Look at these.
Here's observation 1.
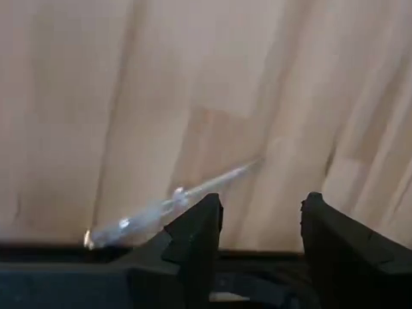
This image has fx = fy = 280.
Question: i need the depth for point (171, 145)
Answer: Roughly 7.4 in

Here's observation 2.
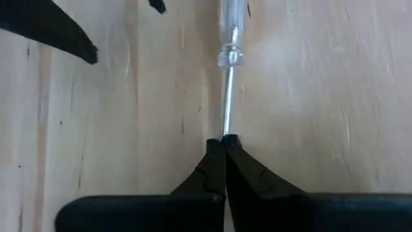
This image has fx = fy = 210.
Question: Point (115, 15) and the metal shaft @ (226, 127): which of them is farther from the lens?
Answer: Point (115, 15)

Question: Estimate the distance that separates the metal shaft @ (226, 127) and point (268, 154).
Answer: Roughly 0.8 in

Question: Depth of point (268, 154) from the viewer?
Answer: Roughly 3.2 in

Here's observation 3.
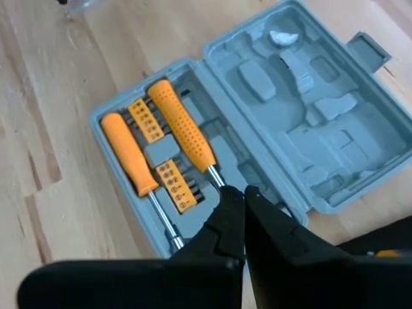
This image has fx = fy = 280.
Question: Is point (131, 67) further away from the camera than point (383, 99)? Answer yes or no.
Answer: Yes

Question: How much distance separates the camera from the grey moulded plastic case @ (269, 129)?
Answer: Roughly 10.1 in

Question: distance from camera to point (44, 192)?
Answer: Roughly 11.2 in

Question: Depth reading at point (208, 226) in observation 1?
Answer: Roughly 3.2 in

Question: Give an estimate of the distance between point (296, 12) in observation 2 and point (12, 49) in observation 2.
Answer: Roughly 7.5 in

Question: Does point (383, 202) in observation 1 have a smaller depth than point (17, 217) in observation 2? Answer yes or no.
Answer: No

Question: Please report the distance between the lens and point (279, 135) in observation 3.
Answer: Roughly 10.0 in

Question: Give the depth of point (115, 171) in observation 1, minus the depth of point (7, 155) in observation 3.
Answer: -4.7 in

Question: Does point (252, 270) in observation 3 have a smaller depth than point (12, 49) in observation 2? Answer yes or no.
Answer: Yes

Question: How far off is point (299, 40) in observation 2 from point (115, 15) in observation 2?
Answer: Roughly 4.0 in

